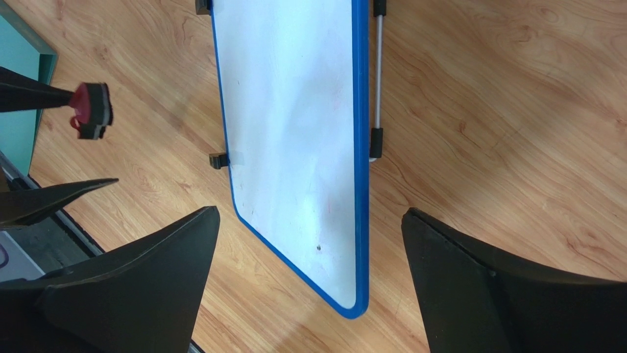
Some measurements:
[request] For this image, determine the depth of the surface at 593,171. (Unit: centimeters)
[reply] About 23.1 cm
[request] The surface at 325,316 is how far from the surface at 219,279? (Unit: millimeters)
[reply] About 145 mm
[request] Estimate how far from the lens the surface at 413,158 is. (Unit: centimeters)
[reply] About 27.9 cm
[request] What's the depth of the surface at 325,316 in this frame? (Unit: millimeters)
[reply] About 356 mm
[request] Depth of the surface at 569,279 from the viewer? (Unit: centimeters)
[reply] About 6.3 cm
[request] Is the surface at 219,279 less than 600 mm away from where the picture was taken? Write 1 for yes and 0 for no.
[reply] 1
